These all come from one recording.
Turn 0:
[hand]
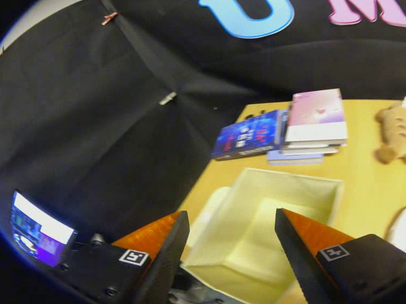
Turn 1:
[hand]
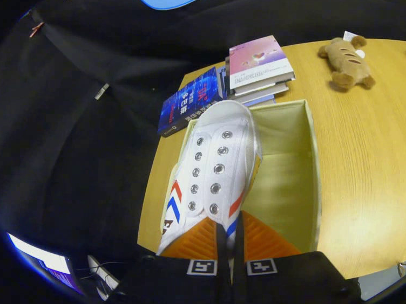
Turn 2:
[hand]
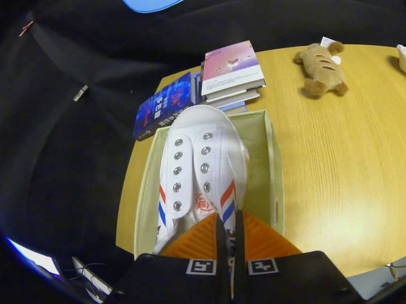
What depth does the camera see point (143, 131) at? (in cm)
56.1
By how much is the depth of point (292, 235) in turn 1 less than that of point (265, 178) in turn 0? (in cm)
7.4
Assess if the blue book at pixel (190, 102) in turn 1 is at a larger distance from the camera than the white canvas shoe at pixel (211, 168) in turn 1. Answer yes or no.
Yes.
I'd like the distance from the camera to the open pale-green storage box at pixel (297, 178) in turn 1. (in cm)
30.5
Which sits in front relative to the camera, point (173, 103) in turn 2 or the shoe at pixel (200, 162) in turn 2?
shoe at pixel (200, 162) in turn 2
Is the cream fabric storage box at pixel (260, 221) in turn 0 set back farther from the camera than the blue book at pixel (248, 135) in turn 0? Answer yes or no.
No.
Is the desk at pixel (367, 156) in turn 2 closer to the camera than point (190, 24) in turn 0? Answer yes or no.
Yes.
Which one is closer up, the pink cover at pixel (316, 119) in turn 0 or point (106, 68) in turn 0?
pink cover at pixel (316, 119) in turn 0
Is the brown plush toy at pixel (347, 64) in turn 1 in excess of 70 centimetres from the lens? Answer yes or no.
No.
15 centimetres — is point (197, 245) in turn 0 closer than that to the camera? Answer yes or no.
No.
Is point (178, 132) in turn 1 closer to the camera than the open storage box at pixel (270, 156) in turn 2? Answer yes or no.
No.
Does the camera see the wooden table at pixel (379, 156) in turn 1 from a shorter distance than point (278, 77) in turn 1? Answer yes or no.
Yes.
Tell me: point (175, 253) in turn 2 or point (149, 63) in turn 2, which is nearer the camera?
point (175, 253) in turn 2
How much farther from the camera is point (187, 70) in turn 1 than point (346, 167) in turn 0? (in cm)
42.1
